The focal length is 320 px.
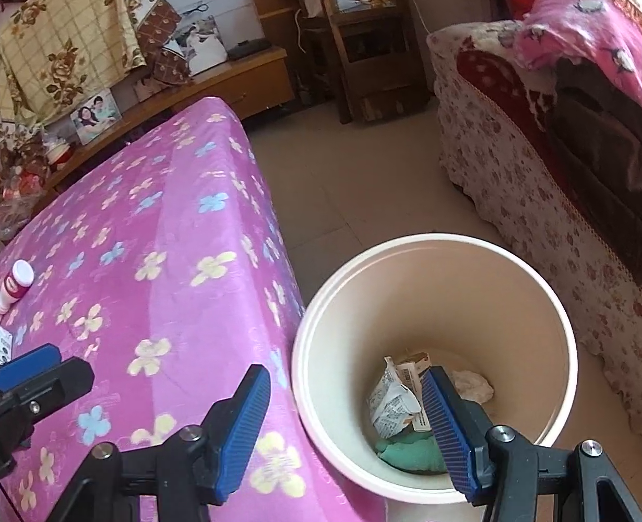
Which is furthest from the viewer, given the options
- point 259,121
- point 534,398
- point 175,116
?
point 259,121

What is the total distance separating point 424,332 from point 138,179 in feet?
1.657

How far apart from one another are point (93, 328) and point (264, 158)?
1153mm

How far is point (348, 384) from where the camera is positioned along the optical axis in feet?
1.300

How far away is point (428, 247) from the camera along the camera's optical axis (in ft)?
1.069

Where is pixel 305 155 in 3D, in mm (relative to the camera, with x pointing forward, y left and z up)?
(1230, 65, 419)

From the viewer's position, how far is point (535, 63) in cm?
32.6

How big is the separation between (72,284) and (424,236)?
430 mm

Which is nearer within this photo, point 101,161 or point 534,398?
point 534,398

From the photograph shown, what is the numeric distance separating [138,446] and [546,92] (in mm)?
648

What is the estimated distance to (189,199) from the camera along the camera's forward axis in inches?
13.77

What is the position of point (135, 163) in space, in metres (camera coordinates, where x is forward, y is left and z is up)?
(0.526, 0.360, 0.194)

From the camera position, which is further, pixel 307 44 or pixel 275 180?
pixel 307 44

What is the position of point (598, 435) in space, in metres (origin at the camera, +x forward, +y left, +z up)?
(0.370, -0.533, -0.326)

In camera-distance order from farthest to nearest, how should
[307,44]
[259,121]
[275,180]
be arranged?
[259,121]
[307,44]
[275,180]

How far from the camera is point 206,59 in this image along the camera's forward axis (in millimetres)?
1279

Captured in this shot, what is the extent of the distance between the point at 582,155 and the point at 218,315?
1.530 feet

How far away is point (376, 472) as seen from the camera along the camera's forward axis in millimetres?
255

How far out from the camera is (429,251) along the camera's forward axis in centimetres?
32.9

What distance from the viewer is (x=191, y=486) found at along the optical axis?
5.3 centimetres

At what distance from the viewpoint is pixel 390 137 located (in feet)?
3.876

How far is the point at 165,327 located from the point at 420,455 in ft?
1.131
